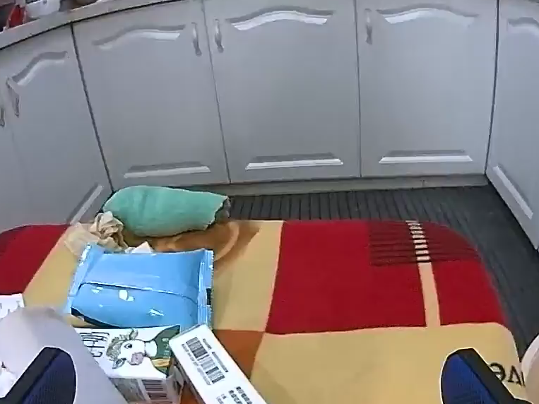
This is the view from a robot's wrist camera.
Vertical direction in the photo, the blue packet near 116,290 to the fluffy teal cloth near 151,210: up.
To reach the horizontal middle of the picture, the blue packet must slide right.
In order to be centred horizontally, the fluffy teal cloth near 151,210 would have to be shifted to the right.
